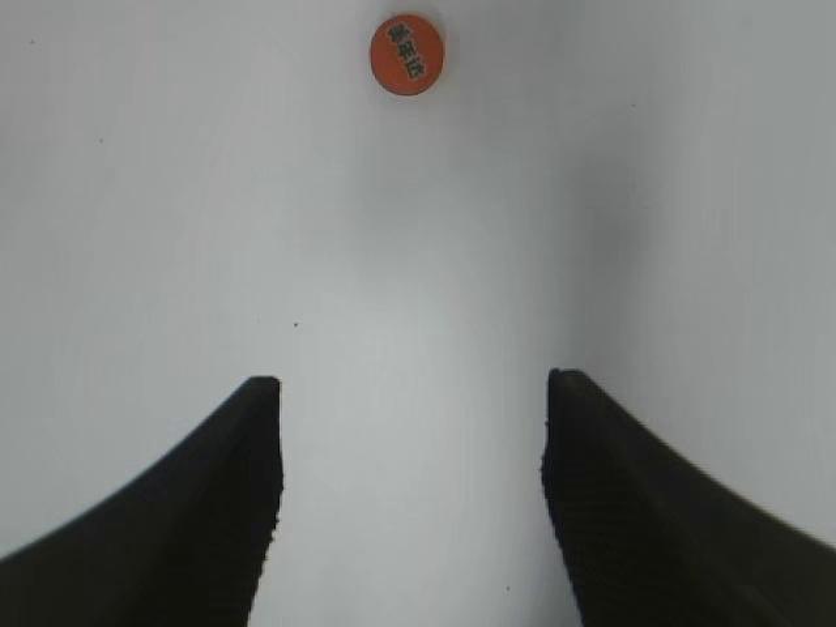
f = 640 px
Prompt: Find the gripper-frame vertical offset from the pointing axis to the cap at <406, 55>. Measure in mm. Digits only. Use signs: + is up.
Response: 53

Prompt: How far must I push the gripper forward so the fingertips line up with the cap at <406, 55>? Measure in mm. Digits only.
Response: 161

